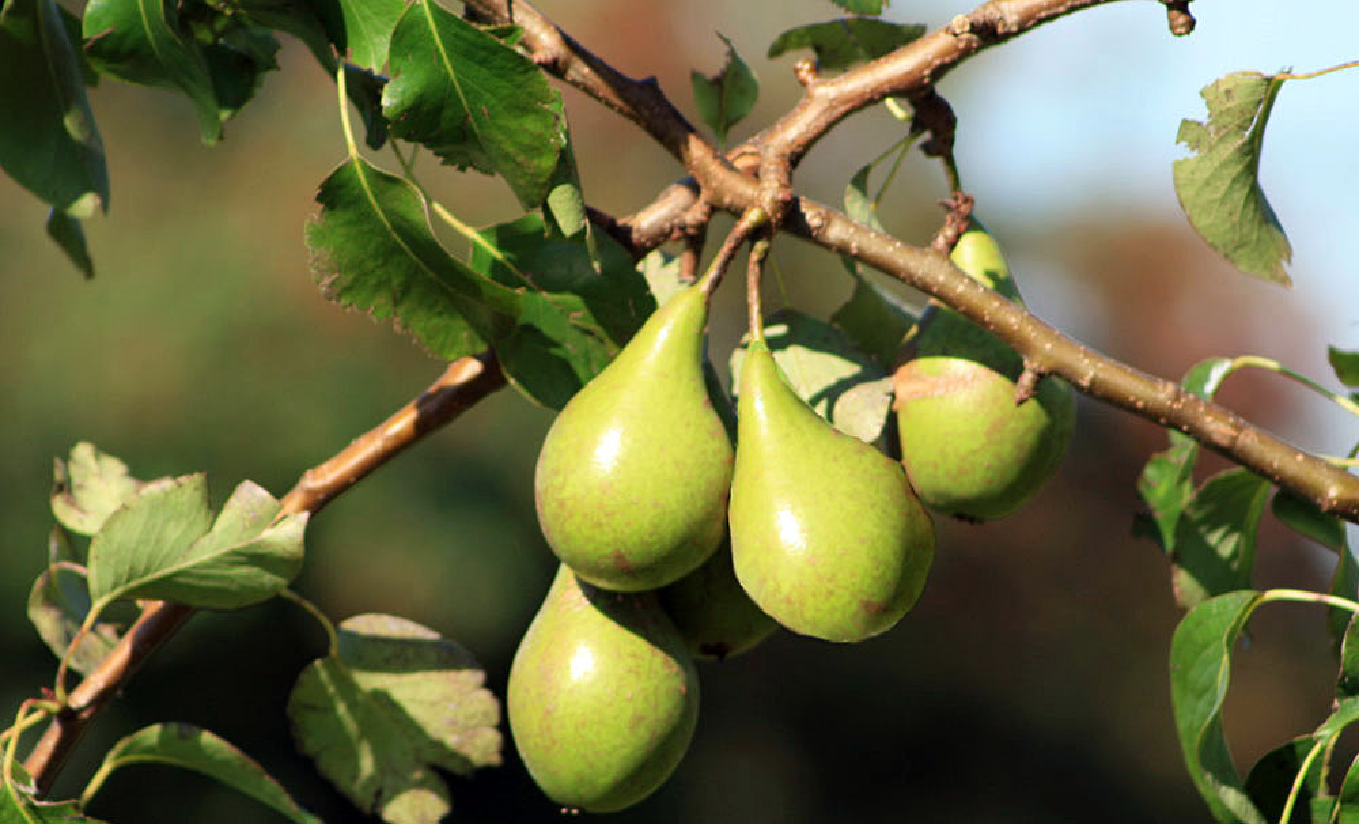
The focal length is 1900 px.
Need the pear stem @ column 754, row 288's length. (in centimetres)
Answer: 3.1 cm
The green leaf @ column 193, row 548, length end to end, in centimetres?
Answer: 6.6 cm
Please report the distance between the lens and the green leaf @ column 193, row 548. (in centimetres)
Answer: 58.7 cm
Let's figure out how wide the green leaf @ column 193, row 548 is. (in centimetres)
Answer: 4.1 cm
Which is physically bigger? the wilted leaf @ column 1234, row 176 or the fruit cluster @ column 744, row 528
Answer: The fruit cluster
Let me check the distance from the wilted leaf @ column 1234, row 176 to the pear stem @ column 754, row 288. (in centimetres)
Answer: 17.5 cm
which one is more distant the wilted leaf @ column 1234, row 176 or the fruit cluster @ column 744, row 528
Answer: The wilted leaf
